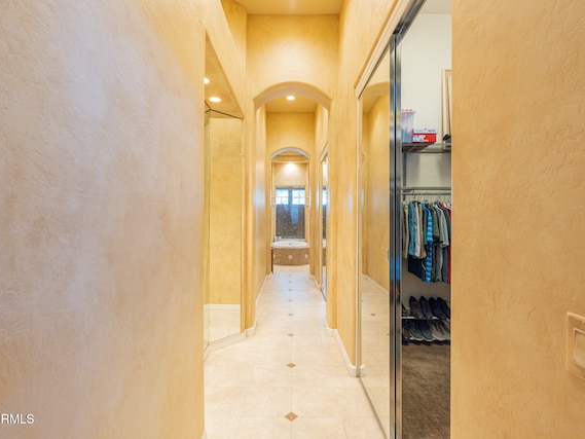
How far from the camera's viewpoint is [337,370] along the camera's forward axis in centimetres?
266

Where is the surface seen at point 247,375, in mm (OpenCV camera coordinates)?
(-422, 1455, 2559)

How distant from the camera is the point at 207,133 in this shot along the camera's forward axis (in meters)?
3.31

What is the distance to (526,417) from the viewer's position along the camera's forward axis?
658 millimetres

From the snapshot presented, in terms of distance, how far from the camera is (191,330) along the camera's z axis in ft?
5.14

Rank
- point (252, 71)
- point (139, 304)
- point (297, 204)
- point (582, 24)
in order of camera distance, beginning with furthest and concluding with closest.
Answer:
point (297, 204)
point (252, 71)
point (139, 304)
point (582, 24)

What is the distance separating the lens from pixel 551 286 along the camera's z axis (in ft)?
1.97

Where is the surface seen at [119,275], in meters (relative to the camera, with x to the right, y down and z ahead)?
(-0.56, 0.18, 0.88)

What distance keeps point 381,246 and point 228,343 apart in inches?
86.2

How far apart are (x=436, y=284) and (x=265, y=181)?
3.87 m

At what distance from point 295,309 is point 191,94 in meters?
3.61

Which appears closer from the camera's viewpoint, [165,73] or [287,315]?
[165,73]

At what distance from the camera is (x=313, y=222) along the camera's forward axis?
7246 millimetres

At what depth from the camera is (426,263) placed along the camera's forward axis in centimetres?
274

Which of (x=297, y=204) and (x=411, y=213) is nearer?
(x=411, y=213)

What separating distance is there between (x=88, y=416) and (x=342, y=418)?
183cm

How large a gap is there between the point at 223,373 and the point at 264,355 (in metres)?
0.49

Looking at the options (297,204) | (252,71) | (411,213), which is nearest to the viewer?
(411,213)

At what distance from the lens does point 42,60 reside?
0.59m

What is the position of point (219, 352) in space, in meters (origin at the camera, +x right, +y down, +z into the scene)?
(-0.80, 1.46, 3.01)

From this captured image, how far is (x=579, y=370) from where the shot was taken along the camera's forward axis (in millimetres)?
533

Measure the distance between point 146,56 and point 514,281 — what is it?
1.39 m

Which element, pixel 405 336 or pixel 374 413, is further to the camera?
pixel 405 336
